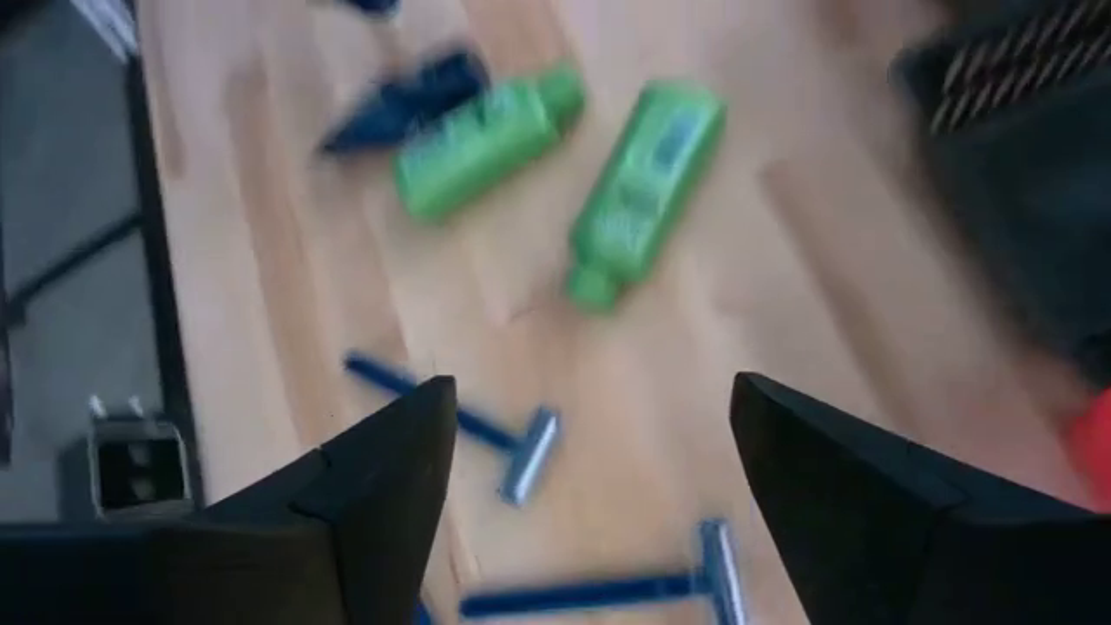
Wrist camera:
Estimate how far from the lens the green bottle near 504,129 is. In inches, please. The green bottle near 504,129 sits about 9.9 inches away.
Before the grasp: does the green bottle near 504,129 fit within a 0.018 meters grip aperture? no
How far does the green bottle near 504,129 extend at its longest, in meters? I'd guess 0.099 meters.
